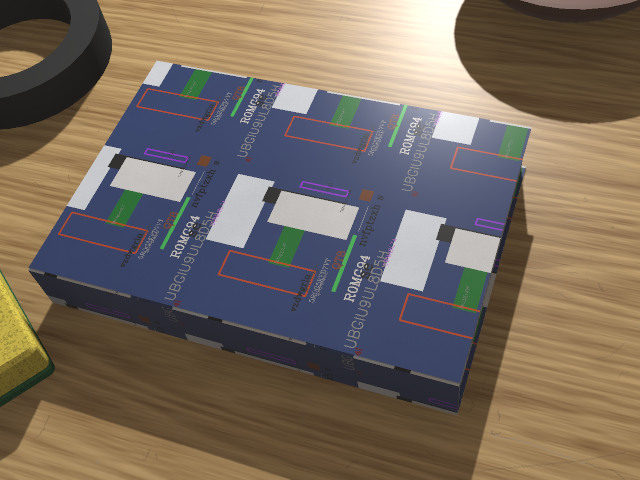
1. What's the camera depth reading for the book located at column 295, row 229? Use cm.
37.6
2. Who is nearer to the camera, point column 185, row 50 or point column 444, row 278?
point column 444, row 278
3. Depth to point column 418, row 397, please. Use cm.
34.9
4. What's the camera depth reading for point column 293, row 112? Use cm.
41.7
